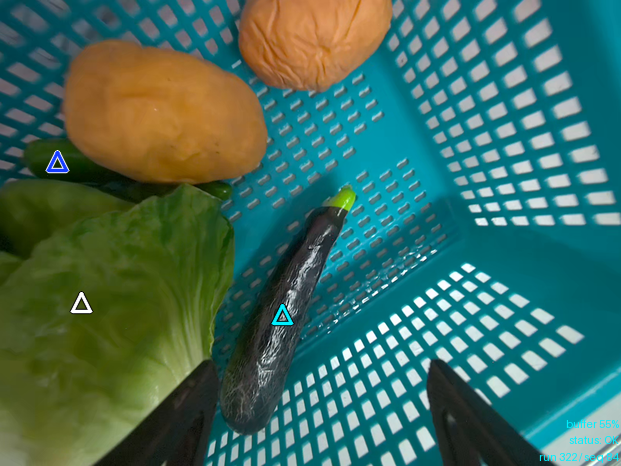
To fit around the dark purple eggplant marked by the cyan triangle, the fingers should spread 3.4 centimetres.
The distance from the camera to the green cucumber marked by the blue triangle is 13.2 centimetres.
